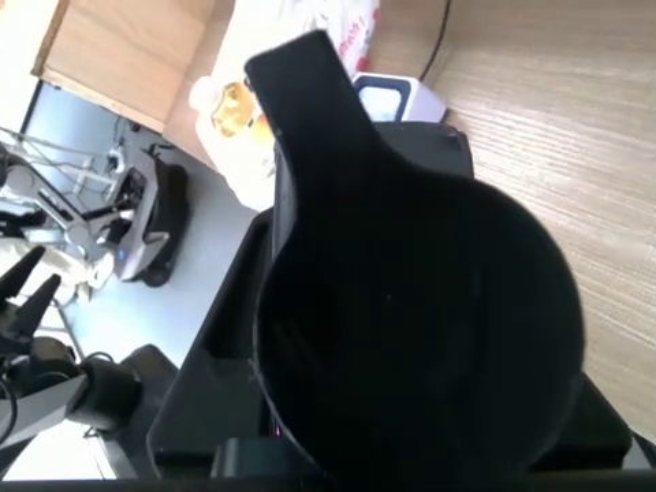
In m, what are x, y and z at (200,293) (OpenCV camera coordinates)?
(-0.571, 0.211, 1.973)

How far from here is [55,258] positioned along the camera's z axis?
247.9 centimetres

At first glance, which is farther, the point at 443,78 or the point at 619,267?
the point at 443,78

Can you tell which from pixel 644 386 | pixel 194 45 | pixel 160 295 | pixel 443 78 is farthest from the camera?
pixel 160 295

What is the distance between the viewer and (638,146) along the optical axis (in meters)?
0.379

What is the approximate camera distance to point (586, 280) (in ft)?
1.239

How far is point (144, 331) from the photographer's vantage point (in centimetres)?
218.3

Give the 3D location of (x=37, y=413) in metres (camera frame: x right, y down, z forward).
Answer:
(-0.333, 0.192, 0.496)

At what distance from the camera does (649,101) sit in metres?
0.384

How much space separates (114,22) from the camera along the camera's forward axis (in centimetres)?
82.1

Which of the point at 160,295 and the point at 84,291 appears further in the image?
the point at 84,291

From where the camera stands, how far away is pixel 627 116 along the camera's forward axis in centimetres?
39.1

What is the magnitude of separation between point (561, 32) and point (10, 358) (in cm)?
68.8

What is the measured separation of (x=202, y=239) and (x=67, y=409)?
160.0 centimetres

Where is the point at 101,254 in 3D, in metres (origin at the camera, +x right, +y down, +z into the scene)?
(-1.296, 0.052, 2.506)

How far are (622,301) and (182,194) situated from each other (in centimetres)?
203.9

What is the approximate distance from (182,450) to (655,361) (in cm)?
38.4

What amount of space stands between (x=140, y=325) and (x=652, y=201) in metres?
2.258

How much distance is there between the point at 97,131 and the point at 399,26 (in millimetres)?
3075

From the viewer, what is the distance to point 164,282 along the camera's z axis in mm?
2143

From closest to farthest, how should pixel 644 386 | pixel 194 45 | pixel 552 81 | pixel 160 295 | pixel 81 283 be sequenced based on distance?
pixel 644 386
pixel 552 81
pixel 194 45
pixel 160 295
pixel 81 283

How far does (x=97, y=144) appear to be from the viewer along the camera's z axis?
3.023 meters

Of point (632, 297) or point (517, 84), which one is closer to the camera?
point (632, 297)
